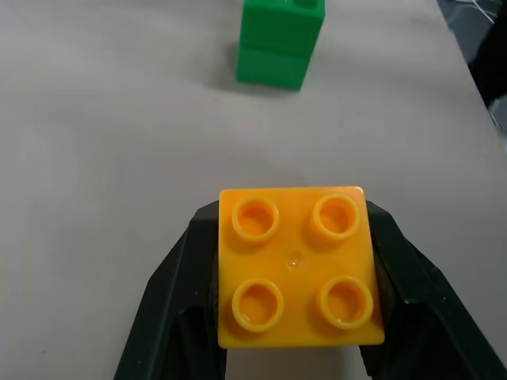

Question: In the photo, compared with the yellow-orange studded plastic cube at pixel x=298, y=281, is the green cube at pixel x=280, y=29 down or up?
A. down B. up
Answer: B. up

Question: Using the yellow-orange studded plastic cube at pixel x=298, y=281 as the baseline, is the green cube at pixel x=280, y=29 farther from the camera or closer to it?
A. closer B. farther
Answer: B. farther

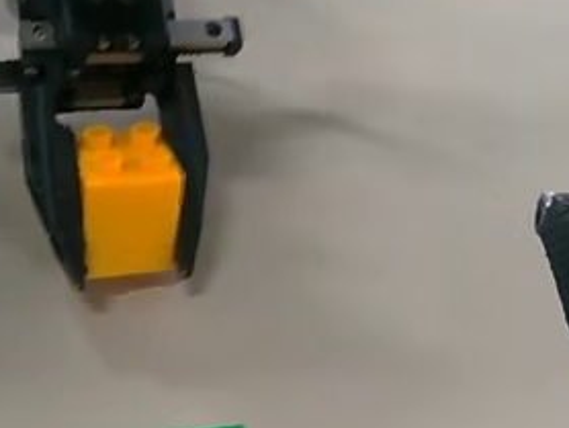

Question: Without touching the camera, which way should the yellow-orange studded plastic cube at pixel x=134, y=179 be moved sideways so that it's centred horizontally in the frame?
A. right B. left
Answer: A. right

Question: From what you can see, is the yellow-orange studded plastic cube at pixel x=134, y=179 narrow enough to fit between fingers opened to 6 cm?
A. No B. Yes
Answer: B. Yes

